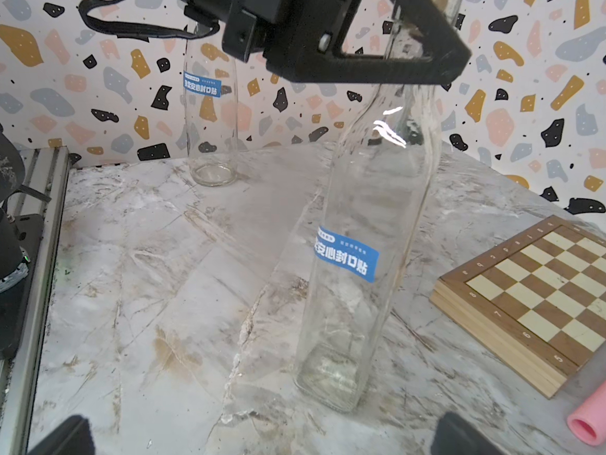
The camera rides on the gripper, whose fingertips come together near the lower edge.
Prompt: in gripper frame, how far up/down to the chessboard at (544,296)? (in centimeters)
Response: down by 11.6

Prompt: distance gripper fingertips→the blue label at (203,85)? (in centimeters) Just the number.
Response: 42.7

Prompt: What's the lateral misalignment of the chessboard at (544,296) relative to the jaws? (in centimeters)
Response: right by 27.0

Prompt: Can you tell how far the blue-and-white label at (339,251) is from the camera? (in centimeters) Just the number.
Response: 21.5

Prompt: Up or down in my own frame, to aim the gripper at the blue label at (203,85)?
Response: up

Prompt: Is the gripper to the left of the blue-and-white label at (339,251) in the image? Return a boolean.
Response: true

